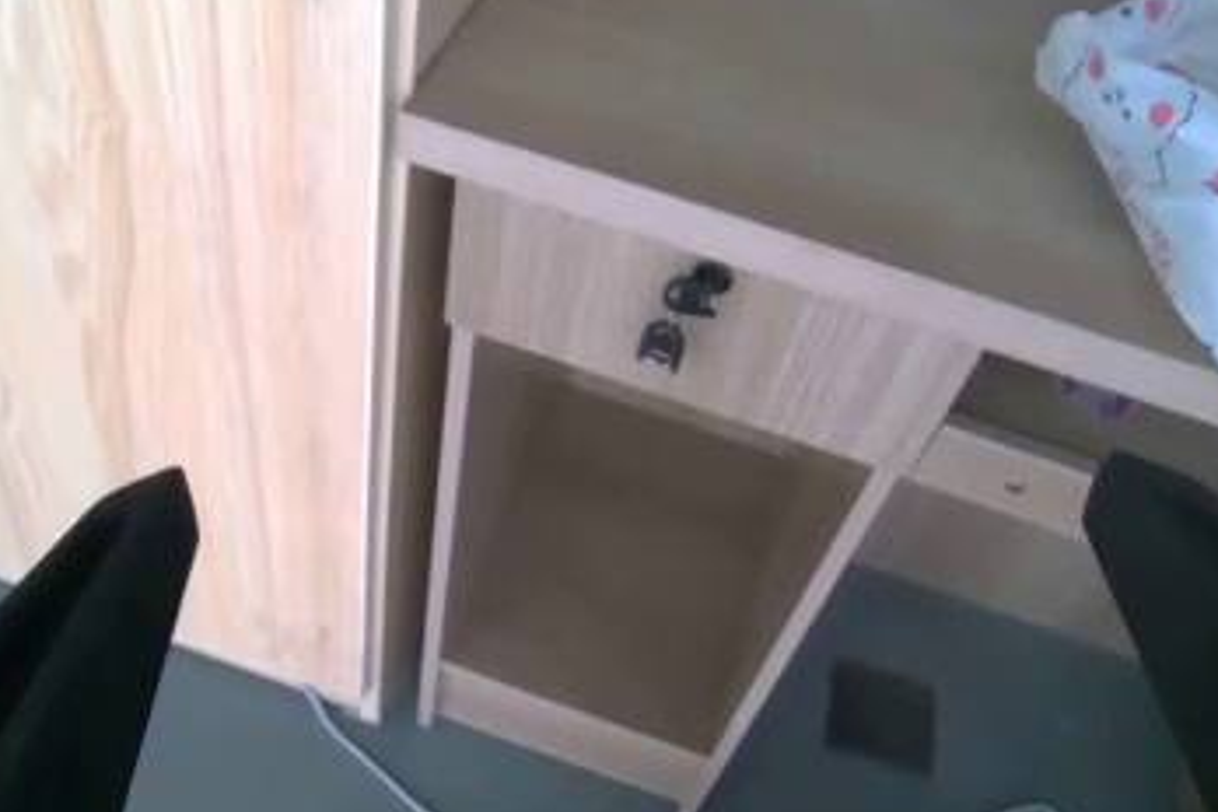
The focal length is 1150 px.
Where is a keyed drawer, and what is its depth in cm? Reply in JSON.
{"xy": [565, 281], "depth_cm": 62.2}
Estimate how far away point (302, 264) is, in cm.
65.5
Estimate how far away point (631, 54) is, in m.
0.62
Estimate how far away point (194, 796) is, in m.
1.05
